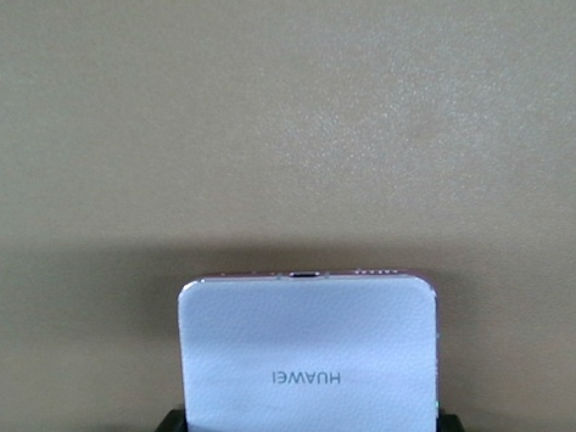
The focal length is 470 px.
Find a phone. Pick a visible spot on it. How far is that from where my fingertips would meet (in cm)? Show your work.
Where the fingertips would meet: pixel (313, 429), depth ≈ 16.4 cm
Phone: pixel (311, 366), depth ≈ 13.2 cm
Forward = object depth − fingertip depth = 13.2 − 16.4 = -3.2 cm
Right of the fingertips ≈ 0.1 cm
Down from the fingertips ≈ -3.0 cm
Distance = √(forward² + right² + down²) = √((-3.2)² + 0.1² + (-3.0)²) = 4.4 cm
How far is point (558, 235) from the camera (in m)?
0.14
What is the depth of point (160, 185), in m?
0.14
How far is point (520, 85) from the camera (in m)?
0.14
